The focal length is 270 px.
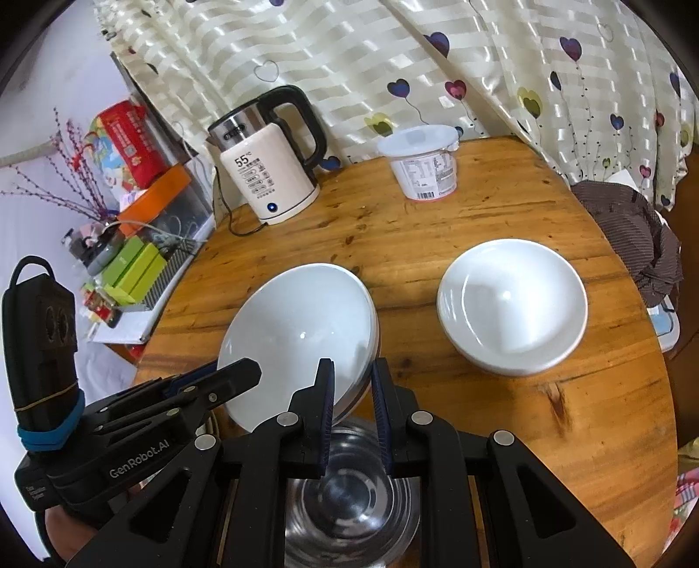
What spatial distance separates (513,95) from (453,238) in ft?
1.459

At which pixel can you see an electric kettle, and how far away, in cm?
(266,174), 42.7 cm

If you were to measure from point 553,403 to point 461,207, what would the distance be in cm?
26.9

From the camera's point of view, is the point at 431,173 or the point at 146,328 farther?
the point at 146,328

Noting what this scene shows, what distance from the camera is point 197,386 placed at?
4.87 inches

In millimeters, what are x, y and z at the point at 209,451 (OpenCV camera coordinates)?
(-40, 44, 61)

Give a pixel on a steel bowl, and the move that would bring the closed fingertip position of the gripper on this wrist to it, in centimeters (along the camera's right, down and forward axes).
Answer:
(349, 493), offset (0.0, 11.4, 3.7)

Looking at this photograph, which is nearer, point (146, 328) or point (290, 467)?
point (290, 467)

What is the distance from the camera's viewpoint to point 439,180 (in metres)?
0.328

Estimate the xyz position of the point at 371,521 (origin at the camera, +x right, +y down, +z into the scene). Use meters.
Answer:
(0.017, 0.165, 0.147)

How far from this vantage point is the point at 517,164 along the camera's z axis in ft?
1.140

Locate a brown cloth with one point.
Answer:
(629,236)

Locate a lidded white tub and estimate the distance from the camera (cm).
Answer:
[421,166], 31.2 cm

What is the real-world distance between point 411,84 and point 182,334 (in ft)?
2.174

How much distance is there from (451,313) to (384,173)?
1.273ft

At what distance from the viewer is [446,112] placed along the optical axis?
46.3 cm

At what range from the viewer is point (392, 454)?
0.067 m

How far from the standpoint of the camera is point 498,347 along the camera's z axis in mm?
172

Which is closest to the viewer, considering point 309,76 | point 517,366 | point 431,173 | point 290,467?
point 290,467

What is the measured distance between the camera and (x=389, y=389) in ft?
0.315

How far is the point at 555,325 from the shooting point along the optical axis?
0.522ft

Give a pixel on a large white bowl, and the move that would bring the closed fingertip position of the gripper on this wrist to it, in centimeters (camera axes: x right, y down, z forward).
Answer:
[302,323], offset (-3.4, -1.8, 6.0)
